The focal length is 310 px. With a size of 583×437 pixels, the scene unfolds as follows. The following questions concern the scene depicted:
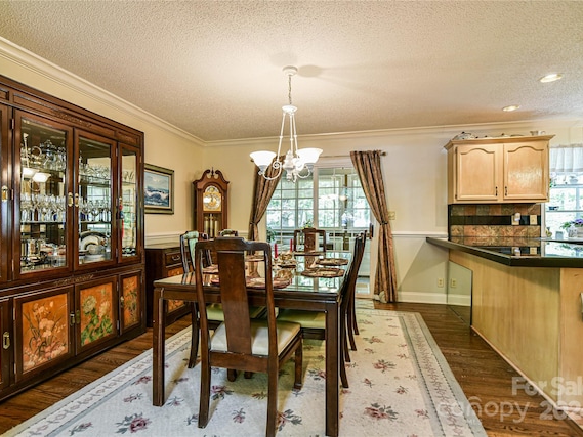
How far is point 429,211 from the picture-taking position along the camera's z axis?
14.4ft

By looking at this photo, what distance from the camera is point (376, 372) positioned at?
92.5 inches

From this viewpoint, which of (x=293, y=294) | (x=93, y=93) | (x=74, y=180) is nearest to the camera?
(x=293, y=294)

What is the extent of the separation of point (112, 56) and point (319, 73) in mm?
1668

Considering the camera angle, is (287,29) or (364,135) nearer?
(287,29)

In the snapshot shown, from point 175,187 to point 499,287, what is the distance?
4028 mm

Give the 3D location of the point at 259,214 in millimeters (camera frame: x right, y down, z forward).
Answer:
(-507, -65, 4908)

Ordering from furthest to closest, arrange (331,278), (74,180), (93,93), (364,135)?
(364,135)
(93,93)
(74,180)
(331,278)

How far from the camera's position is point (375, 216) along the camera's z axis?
4.47 meters

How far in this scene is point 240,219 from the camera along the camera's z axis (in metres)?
5.07

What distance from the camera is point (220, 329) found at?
1.84 metres

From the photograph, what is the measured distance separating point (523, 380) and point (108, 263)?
136 inches

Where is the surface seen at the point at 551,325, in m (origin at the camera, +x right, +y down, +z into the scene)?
(1.68, 0.69, 1.99)

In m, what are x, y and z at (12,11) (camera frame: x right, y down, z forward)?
(-1.70, -1.26, 1.87)

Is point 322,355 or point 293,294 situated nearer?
point 293,294

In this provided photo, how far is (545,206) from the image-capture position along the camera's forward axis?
4118 mm

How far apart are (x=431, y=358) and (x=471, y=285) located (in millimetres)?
1199

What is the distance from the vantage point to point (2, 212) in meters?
1.99

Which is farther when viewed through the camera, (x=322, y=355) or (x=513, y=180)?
(x=513, y=180)

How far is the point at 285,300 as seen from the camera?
169 centimetres

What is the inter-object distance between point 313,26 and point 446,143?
3069mm

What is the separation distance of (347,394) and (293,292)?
94 cm

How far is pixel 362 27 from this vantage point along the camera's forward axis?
2.02m
